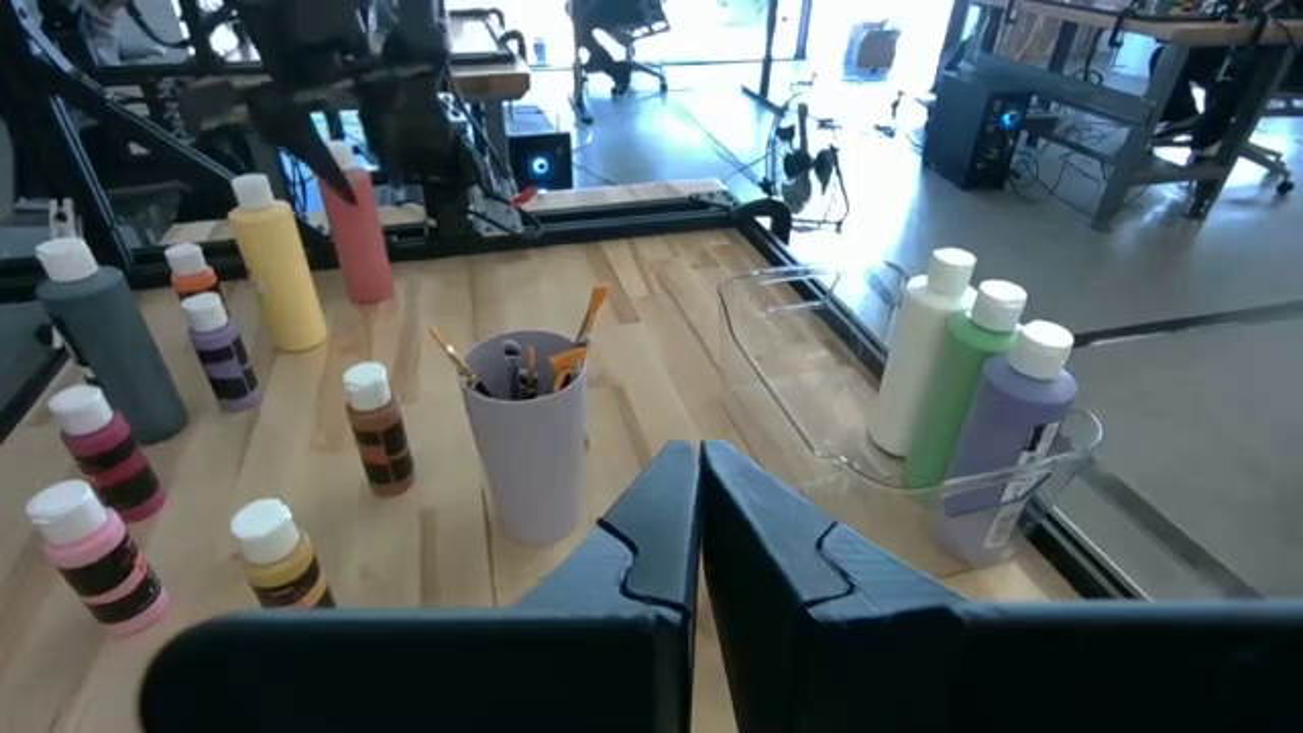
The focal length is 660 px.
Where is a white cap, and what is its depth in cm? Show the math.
Position in the image: (66, 510)
Endpoints: (49, 487), (84, 538)
Size in pixels = √((84 − 49)² + (538 − 487)²) = 62 px
Real size ≈ 3.2 cm
Distance = focal length × real size ÷ size in pixels = 660 × 3.2 ÷ 62 = 34.1 cm
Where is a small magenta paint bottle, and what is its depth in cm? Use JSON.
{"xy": [92, 550], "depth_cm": 34.8}
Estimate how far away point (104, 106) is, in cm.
61.8
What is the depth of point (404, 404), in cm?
56.6
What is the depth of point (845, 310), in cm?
67.2
